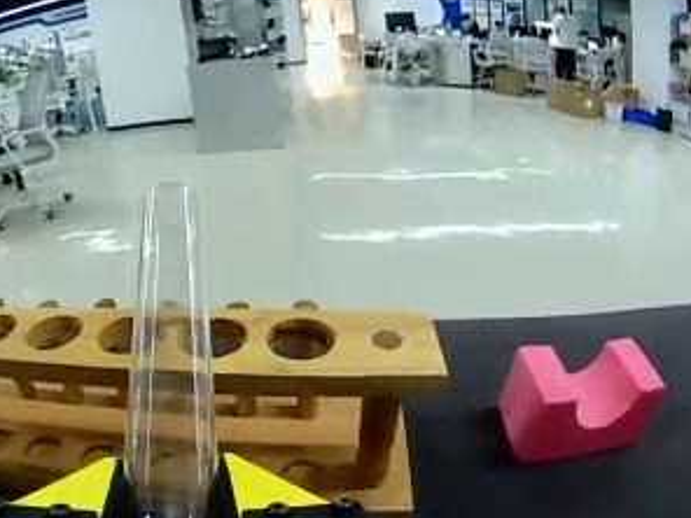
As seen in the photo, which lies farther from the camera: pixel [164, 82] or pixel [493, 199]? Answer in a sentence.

That's pixel [164, 82].

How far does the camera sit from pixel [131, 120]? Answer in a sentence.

It's roughly 15.3 feet from the lens.

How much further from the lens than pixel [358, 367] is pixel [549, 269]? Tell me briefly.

Just about 6.9 feet.

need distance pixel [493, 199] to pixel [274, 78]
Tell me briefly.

Roughly 6.2 feet in a straight line.

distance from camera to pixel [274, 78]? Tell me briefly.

11.9 feet.

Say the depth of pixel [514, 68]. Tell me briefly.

Roughly 19.5 feet.

